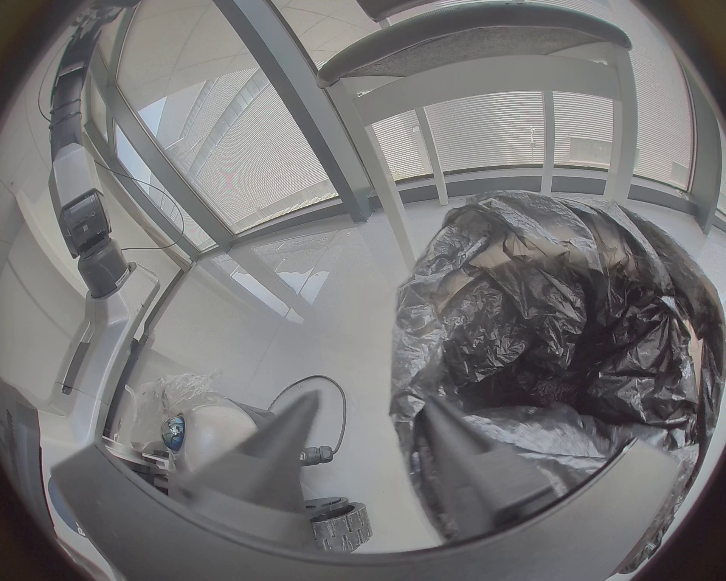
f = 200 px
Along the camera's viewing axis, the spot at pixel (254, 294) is 0.803 meters out.
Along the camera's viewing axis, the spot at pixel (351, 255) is 0.659 meters out.
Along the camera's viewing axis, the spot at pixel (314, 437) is 0.336 meters out.
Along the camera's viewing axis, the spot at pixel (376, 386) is 0.358 meters out.
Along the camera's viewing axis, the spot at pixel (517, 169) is 0.471 meters out.
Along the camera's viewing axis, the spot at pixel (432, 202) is 0.646 meters out.
